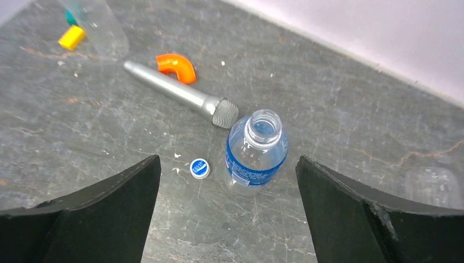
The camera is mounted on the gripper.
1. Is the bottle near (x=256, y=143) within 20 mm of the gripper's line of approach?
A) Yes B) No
B)
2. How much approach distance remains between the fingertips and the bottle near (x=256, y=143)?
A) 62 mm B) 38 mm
B)
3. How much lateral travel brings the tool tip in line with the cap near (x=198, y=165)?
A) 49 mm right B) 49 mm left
B)
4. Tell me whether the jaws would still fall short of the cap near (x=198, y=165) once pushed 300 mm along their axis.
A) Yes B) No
B)
